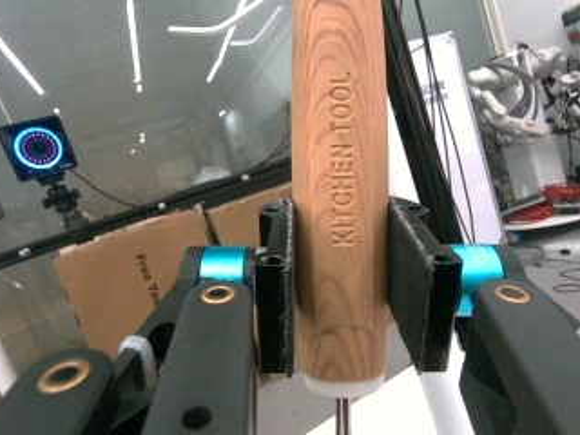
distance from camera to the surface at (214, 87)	2.63 metres
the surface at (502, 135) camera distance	2.63 metres
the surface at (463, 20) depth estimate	3.02 metres
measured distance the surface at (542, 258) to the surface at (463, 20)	1.92 metres
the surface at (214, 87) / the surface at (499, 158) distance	2.10 metres
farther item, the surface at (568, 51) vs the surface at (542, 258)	the surface at (568, 51)
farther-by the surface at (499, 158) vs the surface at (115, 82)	0.47 metres
